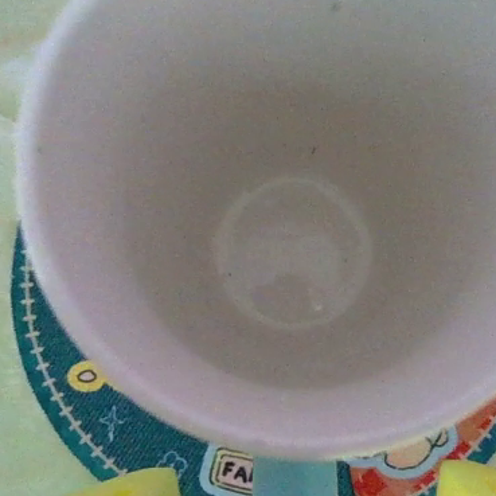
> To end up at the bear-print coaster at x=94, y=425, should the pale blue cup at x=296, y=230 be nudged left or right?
Left
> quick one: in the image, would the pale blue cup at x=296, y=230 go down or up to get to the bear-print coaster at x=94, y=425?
Down
